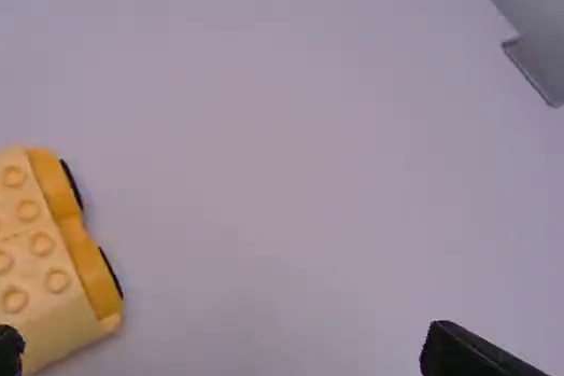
Question: Estimate the left/right move needed to align the gripper with the yellow toy car @ 23,252. (in metres) A rough figure will do.
Answer: 0.08 m to the left.

Question: Along the line the hand is pointing, how far ahead of the fingertips does the yellow toy car @ 23,252 lie? (in metres) A rough figure will do.
Answer: 0.07 m.

